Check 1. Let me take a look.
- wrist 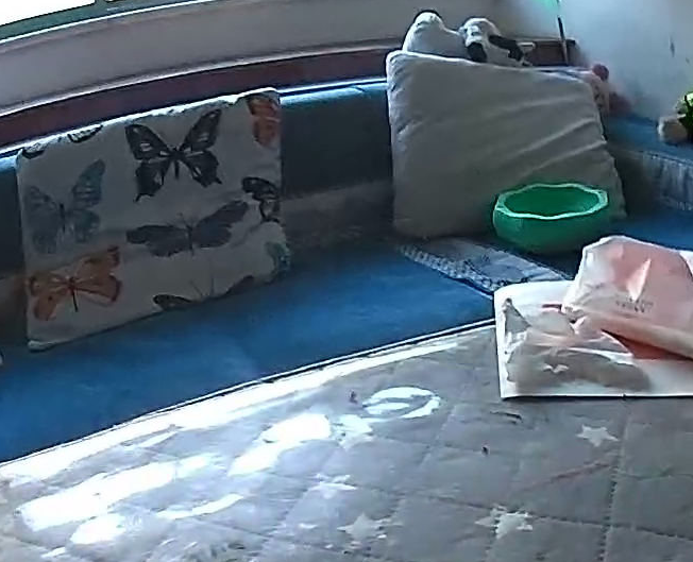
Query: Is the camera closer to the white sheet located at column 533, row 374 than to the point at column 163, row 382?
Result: yep
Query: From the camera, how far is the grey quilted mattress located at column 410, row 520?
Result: 39 cm
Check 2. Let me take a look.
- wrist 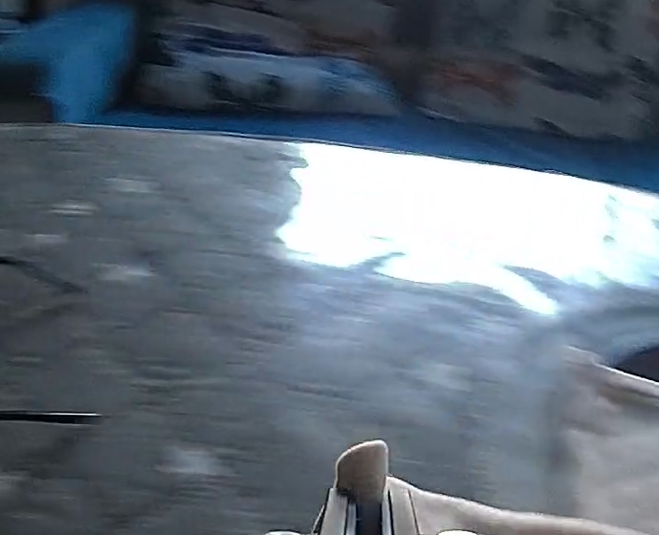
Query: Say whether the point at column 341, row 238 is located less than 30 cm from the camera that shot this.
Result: nope
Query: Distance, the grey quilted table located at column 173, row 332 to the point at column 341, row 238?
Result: 14 cm
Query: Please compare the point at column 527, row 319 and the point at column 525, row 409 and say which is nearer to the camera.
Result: the point at column 525, row 409
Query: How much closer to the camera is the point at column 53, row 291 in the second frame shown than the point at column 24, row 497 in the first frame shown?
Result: 7 cm
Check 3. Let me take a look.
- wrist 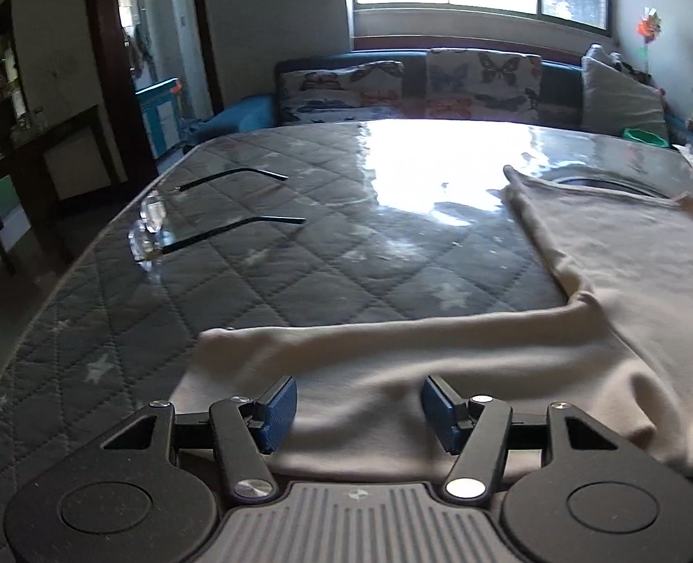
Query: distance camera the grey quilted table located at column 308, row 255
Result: 27 cm
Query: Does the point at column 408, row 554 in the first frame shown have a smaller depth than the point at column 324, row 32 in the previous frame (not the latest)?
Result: yep
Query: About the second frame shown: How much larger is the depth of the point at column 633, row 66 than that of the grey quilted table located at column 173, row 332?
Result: 134 cm
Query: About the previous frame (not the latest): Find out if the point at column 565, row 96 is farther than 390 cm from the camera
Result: nope
